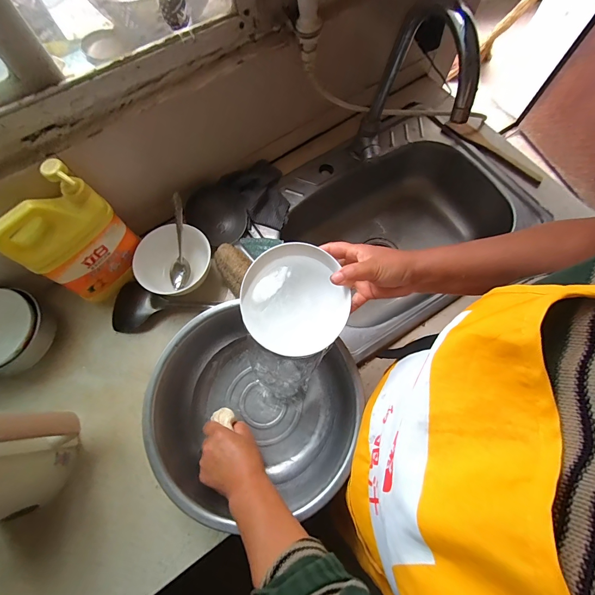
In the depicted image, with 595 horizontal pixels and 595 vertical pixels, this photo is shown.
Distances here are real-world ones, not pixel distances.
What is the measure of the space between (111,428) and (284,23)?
707 millimetres

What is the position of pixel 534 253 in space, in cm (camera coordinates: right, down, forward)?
(26.6, -5.0, 35.9)

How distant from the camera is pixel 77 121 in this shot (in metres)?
0.44

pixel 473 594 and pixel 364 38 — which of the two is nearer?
pixel 473 594

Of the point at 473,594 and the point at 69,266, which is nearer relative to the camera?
the point at 473,594

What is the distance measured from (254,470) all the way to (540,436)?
32.9 centimetres

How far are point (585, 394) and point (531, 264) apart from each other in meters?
0.23

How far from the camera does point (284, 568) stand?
29.0 centimetres

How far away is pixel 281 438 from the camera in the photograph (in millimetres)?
523

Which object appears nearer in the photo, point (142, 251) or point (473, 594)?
point (473, 594)

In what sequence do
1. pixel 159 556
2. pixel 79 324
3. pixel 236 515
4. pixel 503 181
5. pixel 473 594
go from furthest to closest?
1. pixel 503 181
2. pixel 79 324
3. pixel 159 556
4. pixel 236 515
5. pixel 473 594

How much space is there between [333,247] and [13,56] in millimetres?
438

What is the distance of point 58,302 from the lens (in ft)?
1.97

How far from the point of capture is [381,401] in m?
0.40

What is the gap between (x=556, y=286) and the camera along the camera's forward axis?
221 mm

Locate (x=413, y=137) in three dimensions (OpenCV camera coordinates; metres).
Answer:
(0.268, -0.368, 0.737)

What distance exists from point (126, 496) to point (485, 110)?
2.34 metres

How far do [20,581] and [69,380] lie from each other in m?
0.28

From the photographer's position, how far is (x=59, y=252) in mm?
467

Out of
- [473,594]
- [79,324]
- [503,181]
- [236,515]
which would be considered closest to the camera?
[473,594]

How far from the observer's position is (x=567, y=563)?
145 millimetres

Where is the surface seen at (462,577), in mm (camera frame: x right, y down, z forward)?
(89, 151, 172)

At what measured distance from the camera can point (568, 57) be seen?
4.455 feet
